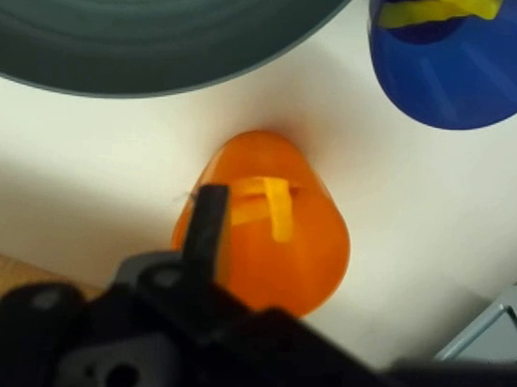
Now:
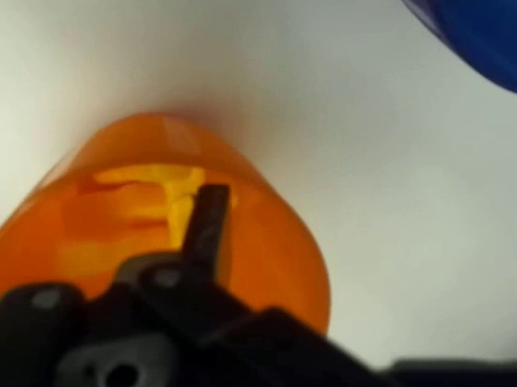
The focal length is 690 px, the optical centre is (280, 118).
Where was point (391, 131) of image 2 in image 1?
[402, 129]
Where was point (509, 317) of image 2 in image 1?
[499, 241]
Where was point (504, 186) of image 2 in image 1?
[484, 158]
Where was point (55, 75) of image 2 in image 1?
[196, 115]
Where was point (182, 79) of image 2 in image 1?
[269, 110]
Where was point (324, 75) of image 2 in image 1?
[355, 100]
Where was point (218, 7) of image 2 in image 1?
[286, 67]
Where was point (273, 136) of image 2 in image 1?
[327, 139]
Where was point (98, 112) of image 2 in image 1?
[222, 133]
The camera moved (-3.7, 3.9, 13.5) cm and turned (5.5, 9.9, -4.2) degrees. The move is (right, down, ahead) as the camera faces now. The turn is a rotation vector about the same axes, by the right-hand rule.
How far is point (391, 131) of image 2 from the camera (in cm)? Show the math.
Match in image 1: (402, 129)
Lens distortion: small
With the camera's turn undone = (402, 129) rotated by (-5.5, -9.9, 4.2) degrees = (278, 199)
Shift in x = 278 - 391 = -113 px
Pixels from centre = 278 - 280 = -2 px
Depth = (focal length * move right - pixels from centre * move ahead) / shift = (690 * (-3.7) - (-2) * 13.5) / (-113) = (-2553 - (-27)) / (-113) = -2526 / (-113) = 22.4 cm
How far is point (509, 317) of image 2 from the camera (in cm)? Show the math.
Match in image 1: (499, 241)
Lens distortion: small
With the camera's turn undone = (499, 241) rotated by (-5.5, -9.9, 4.2) degrees = (365, 316)
Shift in x = 365 - 509 = -144 px
Pixels from centre = 365 - 280 = 85 px
Depth = (focal length * move right - pixels from centre * move ahead) / shift = (690 * (-3.7) - 85 * 13.5) / (-144) = (-2553 - 1147.5) / (-144) = -3700.5 / (-144) = 25.7 cm
